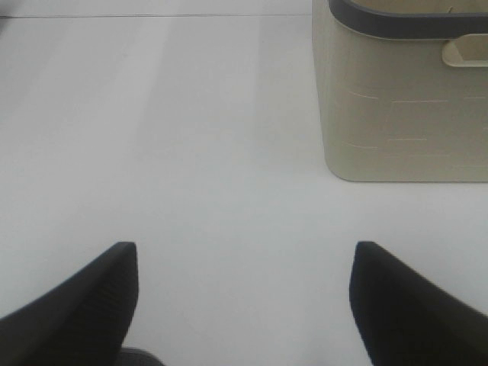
### Would you say the beige bin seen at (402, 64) is less than 10 cm from the gripper's fingertips? (yes/no)
no

